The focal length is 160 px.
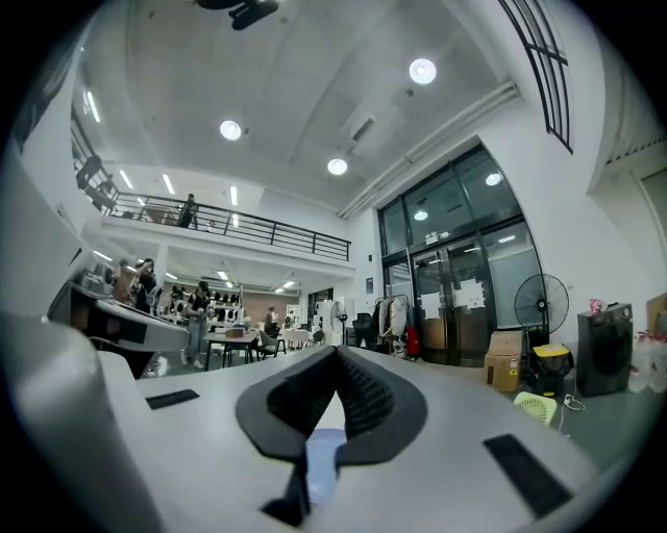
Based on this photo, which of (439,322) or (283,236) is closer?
(439,322)

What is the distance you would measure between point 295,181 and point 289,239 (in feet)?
7.911

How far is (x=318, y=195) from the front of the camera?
6104 mm

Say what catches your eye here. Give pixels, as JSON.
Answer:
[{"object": "plate", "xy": [323, 454]}]

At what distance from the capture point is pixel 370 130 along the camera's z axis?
344.3 cm

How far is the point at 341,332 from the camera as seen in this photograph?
5206mm

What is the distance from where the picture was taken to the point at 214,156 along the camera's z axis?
3.858 meters

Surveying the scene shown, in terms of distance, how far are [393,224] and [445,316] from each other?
10.952 feet

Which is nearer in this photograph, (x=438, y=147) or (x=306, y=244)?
(x=438, y=147)

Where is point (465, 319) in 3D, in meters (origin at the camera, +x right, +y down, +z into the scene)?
(2.703, 1.055, 2.751)

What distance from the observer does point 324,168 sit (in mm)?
5358

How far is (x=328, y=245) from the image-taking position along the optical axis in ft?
19.650

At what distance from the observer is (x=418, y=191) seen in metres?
4.315

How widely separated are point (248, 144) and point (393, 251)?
6.117 m

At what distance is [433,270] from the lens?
142.45 inches

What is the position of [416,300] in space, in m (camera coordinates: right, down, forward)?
(2.071, 0.818, 3.896)

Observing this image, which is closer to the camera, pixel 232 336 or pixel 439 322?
pixel 232 336

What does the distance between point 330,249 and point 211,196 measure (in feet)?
17.108
